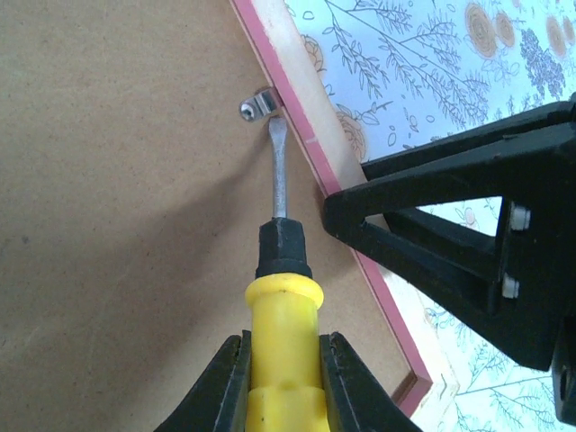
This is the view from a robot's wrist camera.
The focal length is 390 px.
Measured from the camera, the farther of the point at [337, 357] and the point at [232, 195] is the point at [232, 195].
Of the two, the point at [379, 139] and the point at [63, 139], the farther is the point at [379, 139].
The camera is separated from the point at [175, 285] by 11.4 centimetres.
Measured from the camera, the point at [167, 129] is 11.7 centimetres away.
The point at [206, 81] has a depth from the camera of 12.7 centimetres.
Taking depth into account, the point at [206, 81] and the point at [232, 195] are 3.8 centimetres apart.
